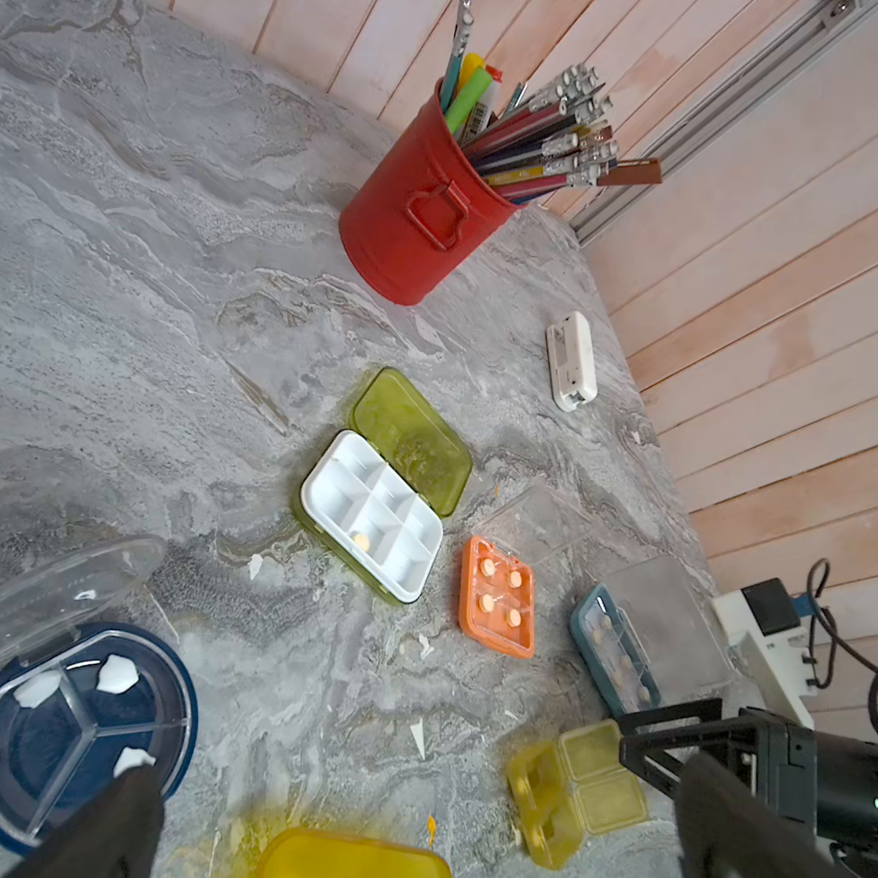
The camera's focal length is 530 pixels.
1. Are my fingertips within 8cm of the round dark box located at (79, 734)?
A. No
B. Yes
A
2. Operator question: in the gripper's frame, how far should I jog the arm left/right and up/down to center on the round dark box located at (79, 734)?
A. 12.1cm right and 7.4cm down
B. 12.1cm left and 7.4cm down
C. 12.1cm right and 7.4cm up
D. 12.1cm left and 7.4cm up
B
